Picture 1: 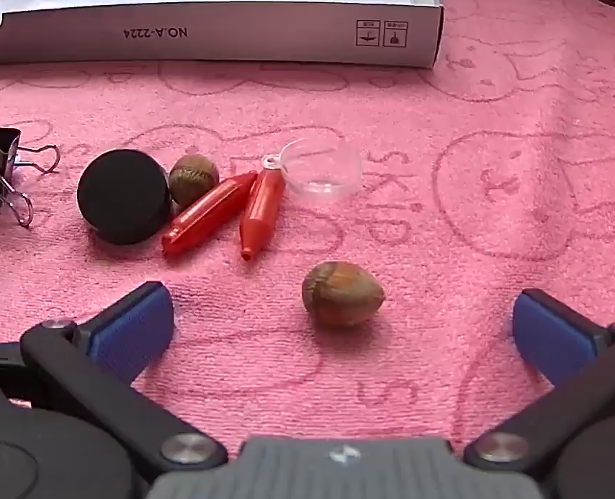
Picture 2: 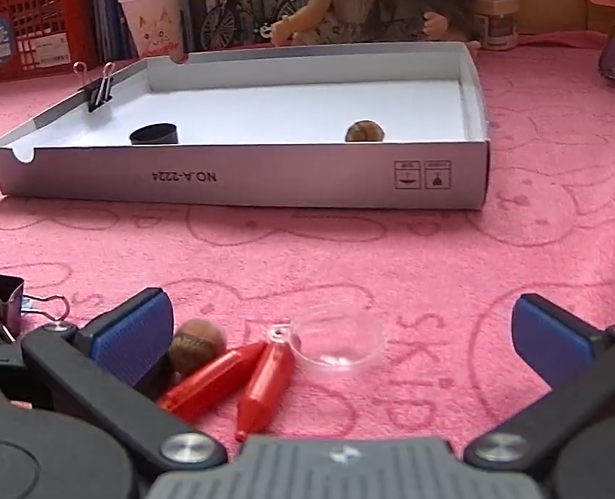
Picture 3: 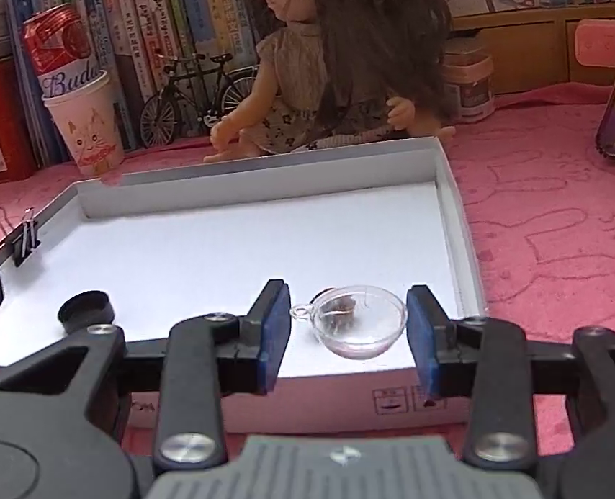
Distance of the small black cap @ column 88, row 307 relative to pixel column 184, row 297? 0.058m
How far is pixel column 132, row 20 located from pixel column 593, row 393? 0.599m
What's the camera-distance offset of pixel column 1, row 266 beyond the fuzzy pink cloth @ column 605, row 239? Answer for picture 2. 0.035m
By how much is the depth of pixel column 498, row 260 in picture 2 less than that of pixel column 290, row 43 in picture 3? 0.236m
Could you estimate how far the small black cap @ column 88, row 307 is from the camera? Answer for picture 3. 0.295m
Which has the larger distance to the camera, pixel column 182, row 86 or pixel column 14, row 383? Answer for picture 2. pixel column 182, row 86
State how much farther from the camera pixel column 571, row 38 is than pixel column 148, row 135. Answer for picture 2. 0.157m
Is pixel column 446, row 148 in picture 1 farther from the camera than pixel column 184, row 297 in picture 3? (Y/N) N
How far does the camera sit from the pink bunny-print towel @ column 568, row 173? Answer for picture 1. 0.205m
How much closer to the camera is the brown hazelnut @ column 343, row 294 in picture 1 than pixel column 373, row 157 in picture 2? 0.093m
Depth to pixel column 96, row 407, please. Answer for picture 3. 0.072m
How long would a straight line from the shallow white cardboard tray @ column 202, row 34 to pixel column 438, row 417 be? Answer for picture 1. 0.219m
